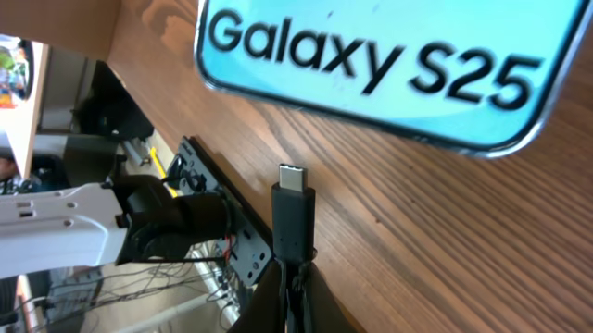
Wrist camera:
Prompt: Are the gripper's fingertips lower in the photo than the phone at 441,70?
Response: yep

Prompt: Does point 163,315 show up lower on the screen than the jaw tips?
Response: yep

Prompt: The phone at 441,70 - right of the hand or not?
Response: yep

